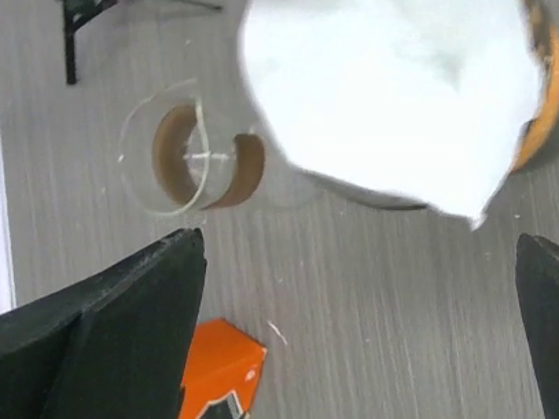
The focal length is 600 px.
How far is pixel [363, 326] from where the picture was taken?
About 44.7 cm

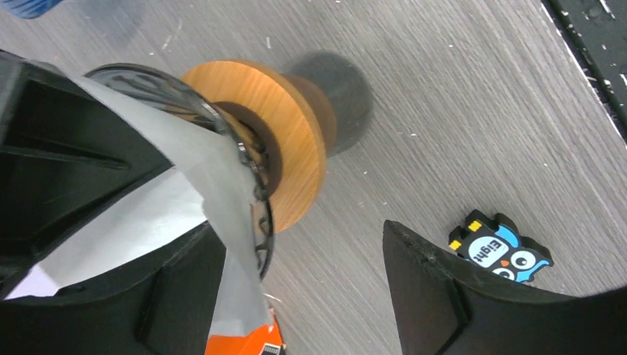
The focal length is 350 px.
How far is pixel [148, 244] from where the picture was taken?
About 14.0 cm

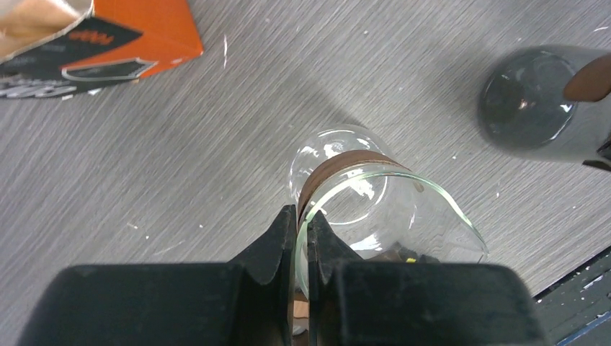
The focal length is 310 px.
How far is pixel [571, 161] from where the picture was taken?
About 26.9 cm

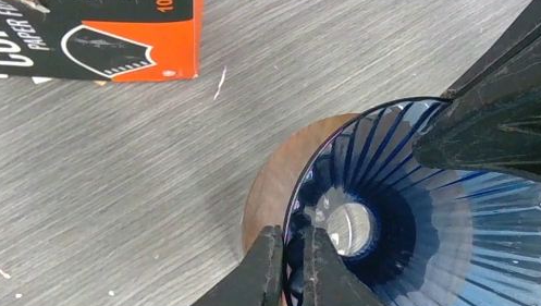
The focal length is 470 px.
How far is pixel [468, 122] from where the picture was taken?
About 13.4 cm

